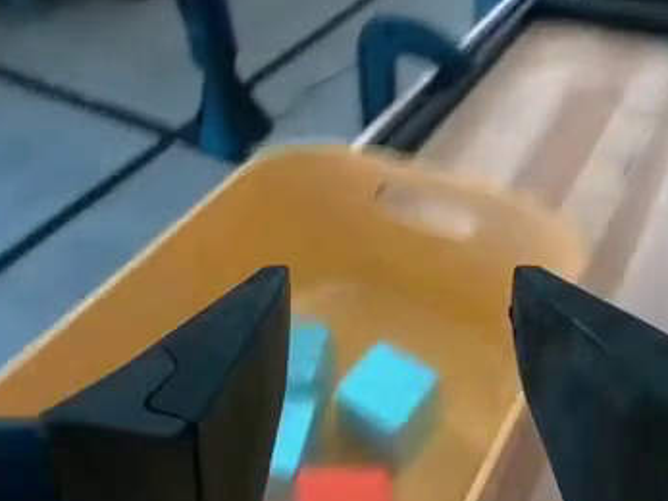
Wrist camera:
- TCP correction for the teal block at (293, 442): left by 0.030 meters / down by 0.101 meters
